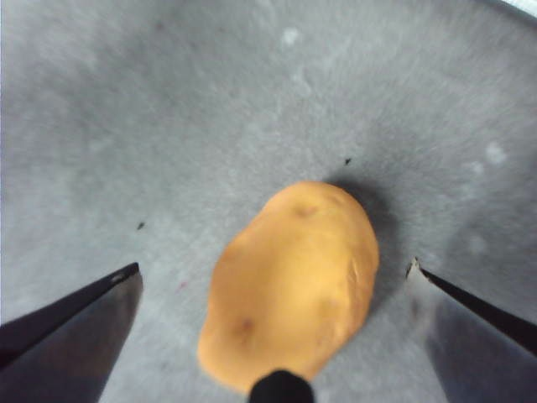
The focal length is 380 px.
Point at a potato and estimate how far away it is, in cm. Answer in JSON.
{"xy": [294, 277], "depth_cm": 14.0}
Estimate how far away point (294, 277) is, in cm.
14.0
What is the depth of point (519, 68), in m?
0.184
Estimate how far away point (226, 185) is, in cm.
21.0
